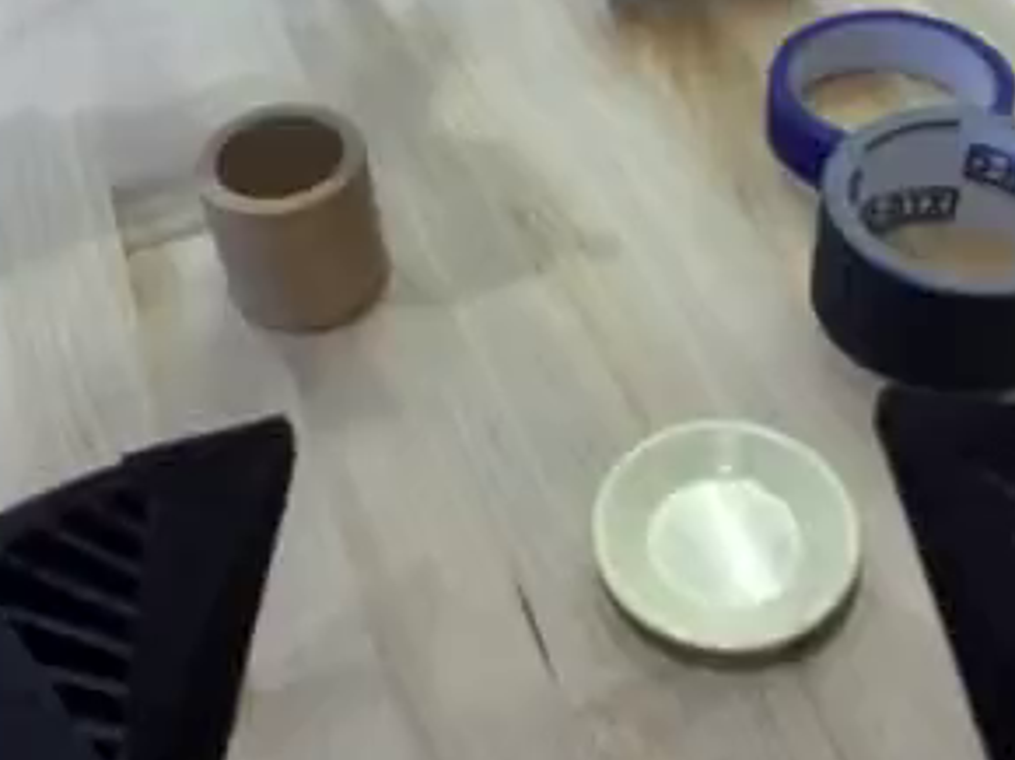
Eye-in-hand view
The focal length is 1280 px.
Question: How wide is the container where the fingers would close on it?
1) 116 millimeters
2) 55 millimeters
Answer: 2) 55 millimeters

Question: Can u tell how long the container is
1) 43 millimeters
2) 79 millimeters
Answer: 2) 79 millimeters

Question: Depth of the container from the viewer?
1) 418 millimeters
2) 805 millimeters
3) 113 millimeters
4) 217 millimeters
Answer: 1) 418 millimeters

